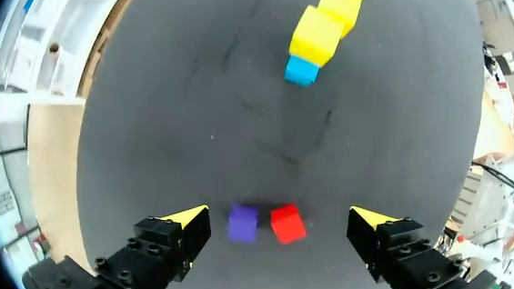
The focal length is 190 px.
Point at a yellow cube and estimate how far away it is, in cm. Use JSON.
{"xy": [317, 37], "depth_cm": 11.4}
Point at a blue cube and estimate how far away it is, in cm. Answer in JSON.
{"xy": [300, 71], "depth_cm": 17.4}
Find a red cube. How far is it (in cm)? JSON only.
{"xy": [288, 226], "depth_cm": 18.6}
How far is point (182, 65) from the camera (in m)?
0.194
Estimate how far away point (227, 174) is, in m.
0.208
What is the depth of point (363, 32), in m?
0.202
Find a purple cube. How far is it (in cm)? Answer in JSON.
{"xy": [244, 216], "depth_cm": 19.1}
